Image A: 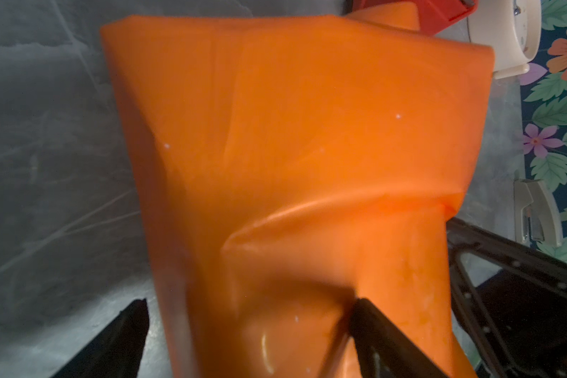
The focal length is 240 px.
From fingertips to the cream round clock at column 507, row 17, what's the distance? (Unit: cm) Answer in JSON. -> {"estimate_cm": 42.0}
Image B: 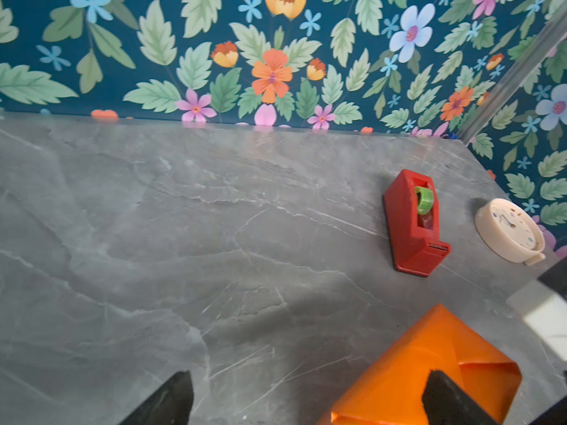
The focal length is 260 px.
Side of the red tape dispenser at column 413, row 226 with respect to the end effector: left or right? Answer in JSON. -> {"estimate": "right"}
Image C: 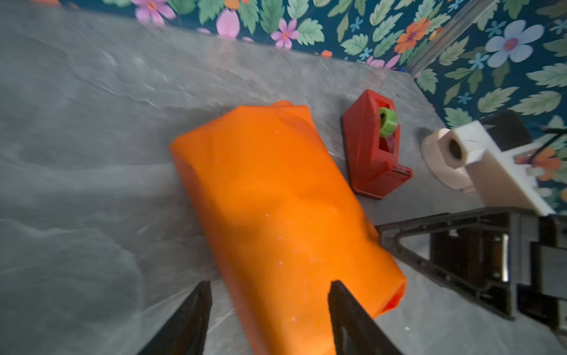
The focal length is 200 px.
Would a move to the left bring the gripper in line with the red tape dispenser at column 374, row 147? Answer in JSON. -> {"estimate": false}
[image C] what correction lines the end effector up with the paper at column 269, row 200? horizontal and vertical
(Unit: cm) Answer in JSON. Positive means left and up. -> {"left_cm": 0.1, "up_cm": 0.5}
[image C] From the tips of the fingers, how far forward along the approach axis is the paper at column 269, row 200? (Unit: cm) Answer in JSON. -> {"estimate_cm": 7.0}
